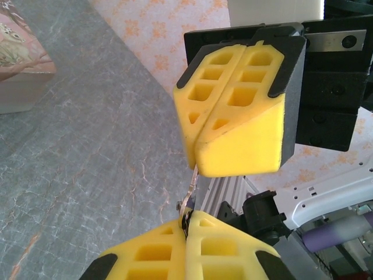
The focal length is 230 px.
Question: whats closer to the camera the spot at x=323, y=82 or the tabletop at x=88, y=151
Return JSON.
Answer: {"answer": "spot at x=323, y=82"}

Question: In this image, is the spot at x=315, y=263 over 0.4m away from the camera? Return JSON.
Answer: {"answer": true}

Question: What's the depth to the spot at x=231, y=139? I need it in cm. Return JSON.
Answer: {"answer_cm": 8.2}

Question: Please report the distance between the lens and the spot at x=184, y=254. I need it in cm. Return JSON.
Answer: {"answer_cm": 6.4}

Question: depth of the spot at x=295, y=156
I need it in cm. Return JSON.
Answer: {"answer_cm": 70.0}

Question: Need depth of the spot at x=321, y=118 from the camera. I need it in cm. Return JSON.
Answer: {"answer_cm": 12.7}

